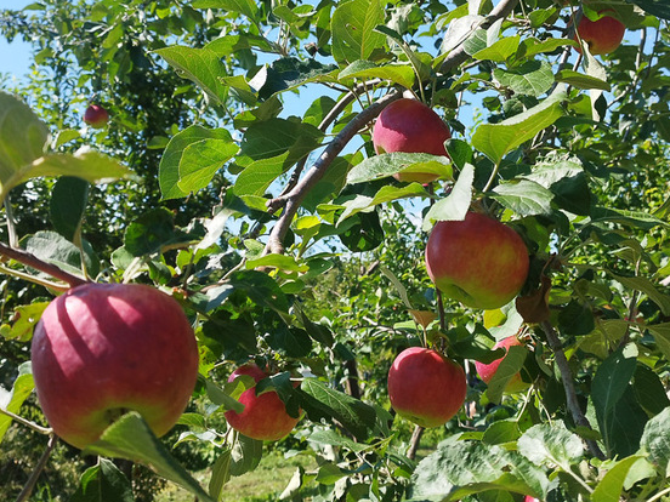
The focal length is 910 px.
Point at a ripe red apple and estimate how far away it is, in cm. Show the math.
Location: (113, 359)
Endpoints: (37, 383), (193, 334)
Span in pixels = sqrt((193 - 37)^2 + (383 - 334)^2) = 164 px
Physical span: about 7.7 cm
Distance = focal length * physical span / span in pixels = 910 * 7.7 / 164 = 42.7 cm
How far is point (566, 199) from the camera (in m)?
0.61
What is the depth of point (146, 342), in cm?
42.6
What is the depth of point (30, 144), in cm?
38.6
